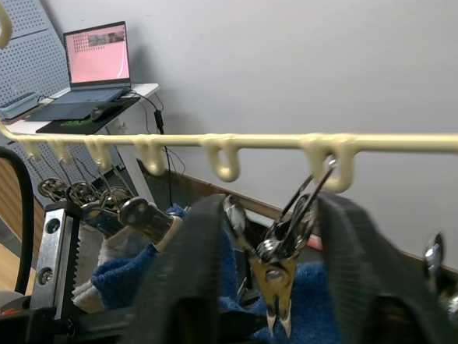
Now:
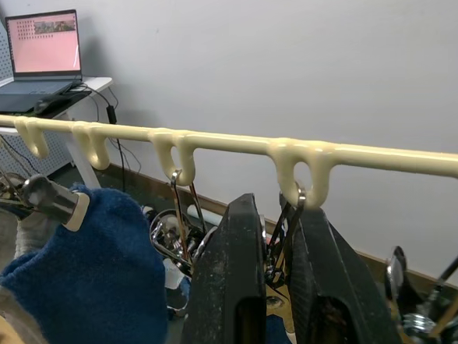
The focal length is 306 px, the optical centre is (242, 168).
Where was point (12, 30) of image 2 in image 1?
[69, 45]
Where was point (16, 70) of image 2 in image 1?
[73, 81]
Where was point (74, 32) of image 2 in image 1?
[123, 42]
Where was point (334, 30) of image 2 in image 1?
[383, 24]
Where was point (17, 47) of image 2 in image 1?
[73, 59]
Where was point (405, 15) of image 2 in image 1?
out of view
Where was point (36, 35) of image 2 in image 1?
[90, 47]
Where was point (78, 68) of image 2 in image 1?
[127, 76]
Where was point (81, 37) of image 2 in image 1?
[129, 46]
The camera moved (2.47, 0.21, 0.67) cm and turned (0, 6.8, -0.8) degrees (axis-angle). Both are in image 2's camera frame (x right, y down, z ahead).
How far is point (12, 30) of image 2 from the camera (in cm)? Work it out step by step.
Same point in image 1: (69, 45)
Lens distortion: small
Corrected for the turn = (69, 45) rotated by (0, -6.8, 0.8) degrees = (19, 32)
Disparity in x = 19 - 12 = 7 px, too small to triangulate
Depth by eye ≈ 112.0 cm
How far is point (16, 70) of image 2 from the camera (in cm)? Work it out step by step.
Same point in image 1: (73, 81)
Lens distortion: small
Corrected for the turn = (73, 81) rotated by (0, -6.8, 0.8) degrees = (23, 71)
Disparity in x = 23 - 16 = 7 px, too small to triangulate
Depth by eye ≈ 113.9 cm
